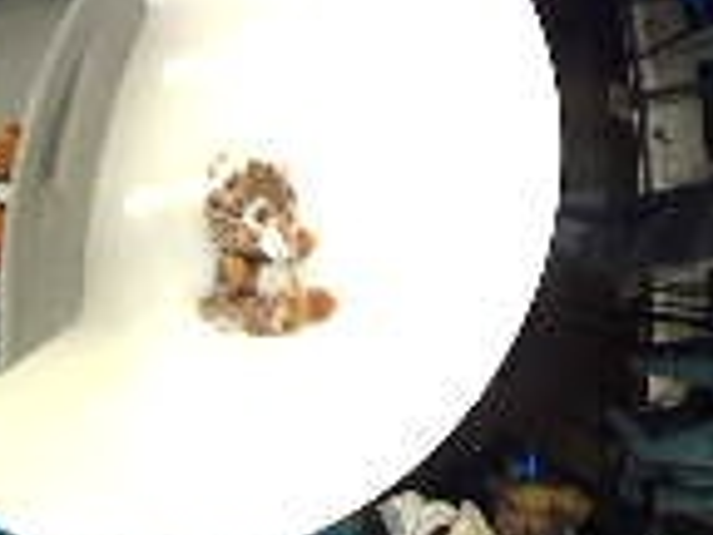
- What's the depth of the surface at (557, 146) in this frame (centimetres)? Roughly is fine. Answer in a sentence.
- Relative to the camera, the surface at (557, 146) sits at a depth of 52 centimetres.
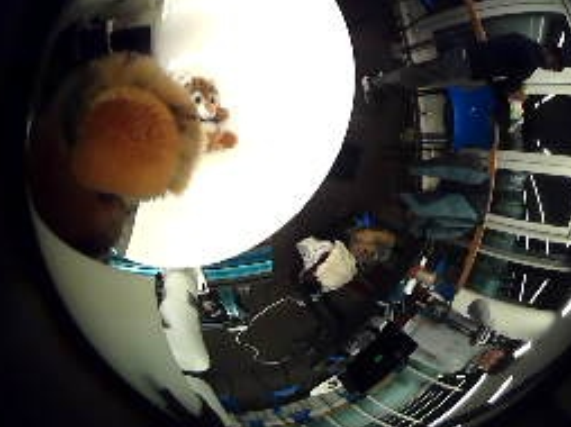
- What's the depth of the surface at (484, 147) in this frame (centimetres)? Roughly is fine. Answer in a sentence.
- Relative to the camera, the surface at (484, 147) sits at a depth of 61 centimetres.
